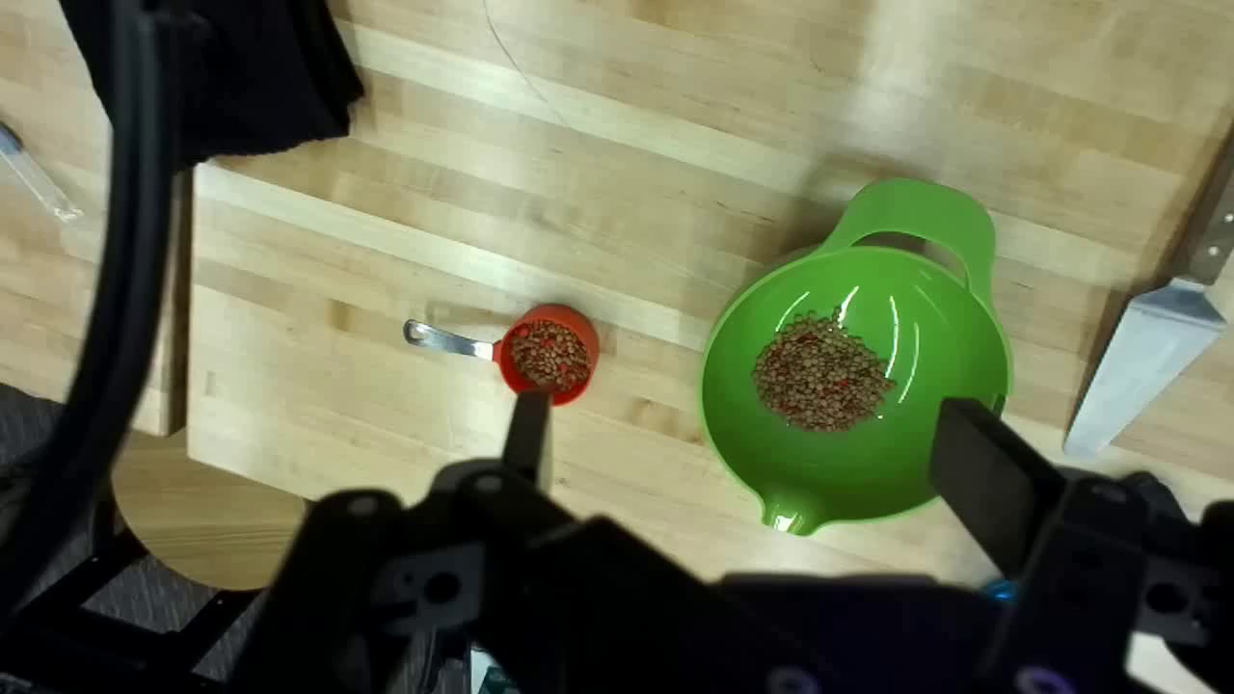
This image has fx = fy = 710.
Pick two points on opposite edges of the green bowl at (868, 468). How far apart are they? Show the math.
Actual span ≈ 20.2 cm
Opposite edges: (739, 478), (993, 262)
Span in the image = √((993 - 739)² + (478 - 262)²) = 333 px
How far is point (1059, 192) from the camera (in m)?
0.461
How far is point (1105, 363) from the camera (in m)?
0.483
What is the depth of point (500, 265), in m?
0.535
